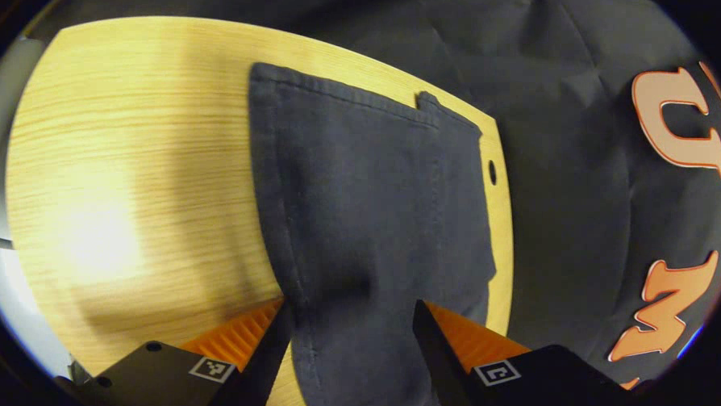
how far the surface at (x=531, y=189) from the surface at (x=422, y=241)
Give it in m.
0.555 metres
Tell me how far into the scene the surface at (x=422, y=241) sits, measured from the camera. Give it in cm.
26.1 centimetres
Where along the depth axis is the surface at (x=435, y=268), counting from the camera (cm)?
28.0 centimetres
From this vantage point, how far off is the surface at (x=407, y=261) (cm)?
23.9 centimetres
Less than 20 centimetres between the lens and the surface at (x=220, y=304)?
yes
